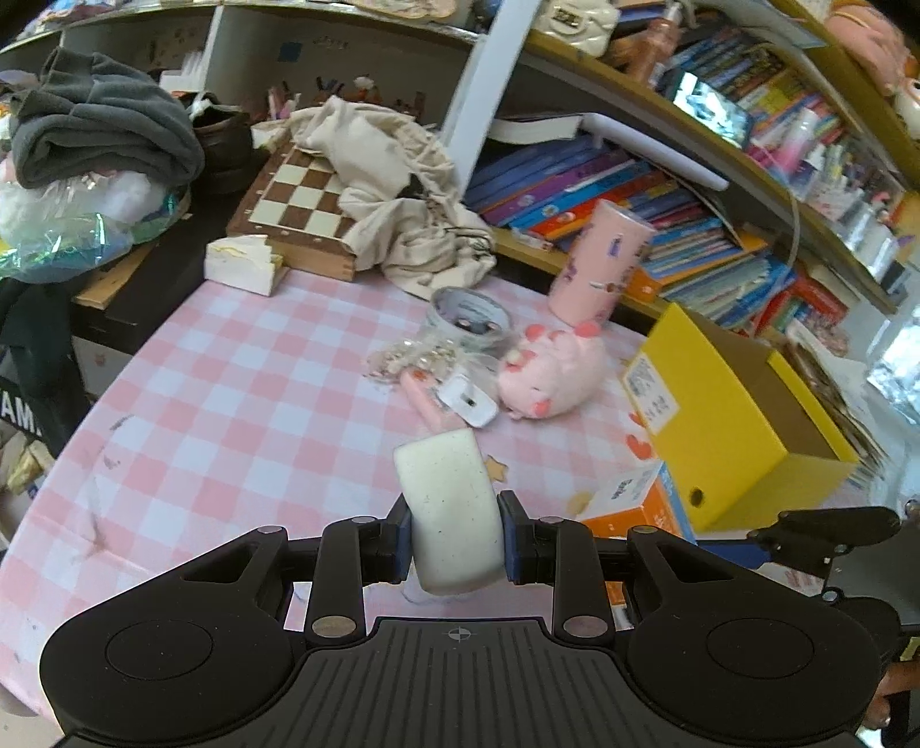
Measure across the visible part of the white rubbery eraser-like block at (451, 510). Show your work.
Actual span ≈ 5.2 cm
Edge pixels: (436, 435), (467, 591)
Span in the image = √((467 - 436)² + (591 - 435)²) = 159 px
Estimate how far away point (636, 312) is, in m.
0.645
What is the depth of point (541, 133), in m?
0.485
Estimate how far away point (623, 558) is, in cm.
9.0
